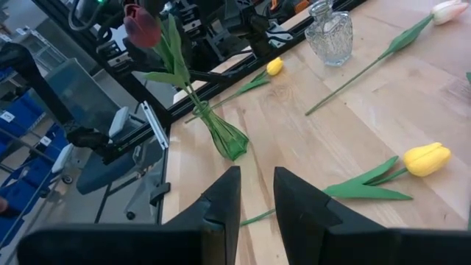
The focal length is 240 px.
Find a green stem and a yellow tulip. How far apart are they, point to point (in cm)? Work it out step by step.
Green stem: at (316, 107), depth ≈ 46.0 cm
Yellow tulip: at (425, 158), depth ≈ 26.7 cm
Gap across the image ≈ 9.9 cm
Depth gap = 46.0 − 26.7 = 19.3 cm
Total distance = √(gap across the image² + depth gap²) = √(9.9² + 19.3²) = 21.7 cm
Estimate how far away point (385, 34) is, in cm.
49.1
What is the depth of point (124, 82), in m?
0.645
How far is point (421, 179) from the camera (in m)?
0.285
